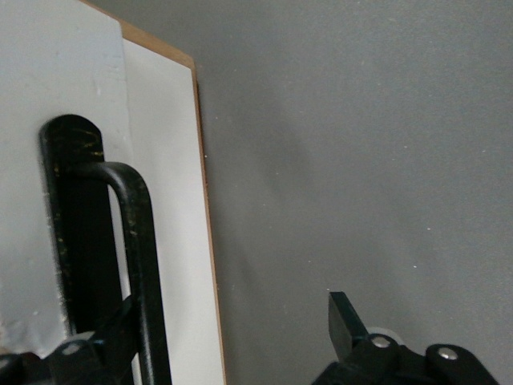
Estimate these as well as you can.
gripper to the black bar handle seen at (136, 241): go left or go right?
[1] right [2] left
2

